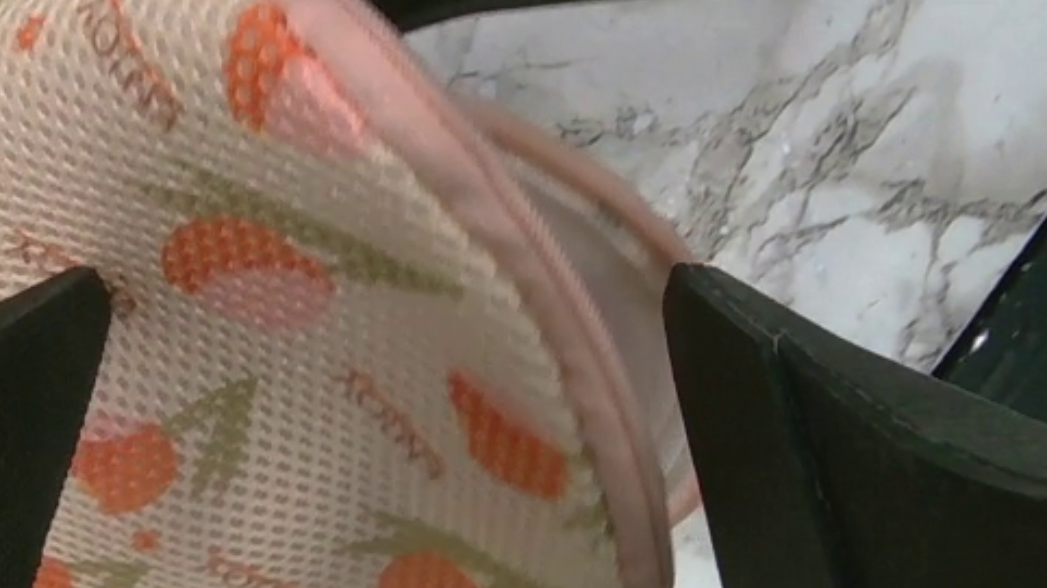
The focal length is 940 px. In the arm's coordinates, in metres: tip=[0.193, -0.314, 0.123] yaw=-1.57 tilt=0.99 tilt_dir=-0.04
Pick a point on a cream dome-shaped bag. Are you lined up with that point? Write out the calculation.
Cream dome-shaped bag: pixel (379, 491)
Spot straight below the gripper: (384, 285)
Error right in the image: about -0.001 m
Error up in the image: about -0.030 m
Image right, in the arm's axes = (cos(yaw), sin(yaw)) = (cos(-1.57), sin(-1.57)) = (0.001, -1.000)
Image up, in the arm's axes = (-sin(yaw), cos(yaw)) = (1.000, 0.001)
Move = error right * image right + error up * image up = -0.001 * (0.001, -1.000) + (-0.030) * (1.000, 0.001) = (-0.030, 0.001) m
Target = tip + move = (0.193, -0.314) + (-0.030, 0.001) = (0.163, -0.313) m
Length of the move = sqrt((-0.030)^2 + 0.001^2) = 0.030 m
Lined up (within 0.02 m)? 0.030 >= 0.02, so no
